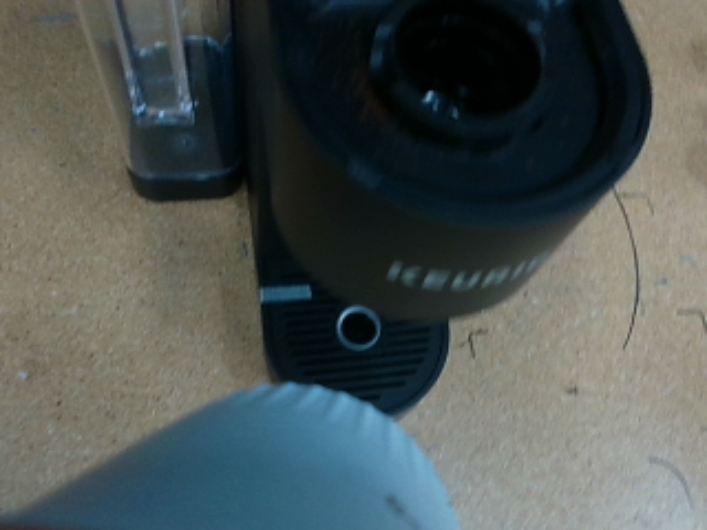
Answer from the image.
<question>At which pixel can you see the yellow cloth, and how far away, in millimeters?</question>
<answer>yellow cloth not found</answer>
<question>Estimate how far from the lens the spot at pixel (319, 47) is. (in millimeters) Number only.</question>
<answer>215</answer>
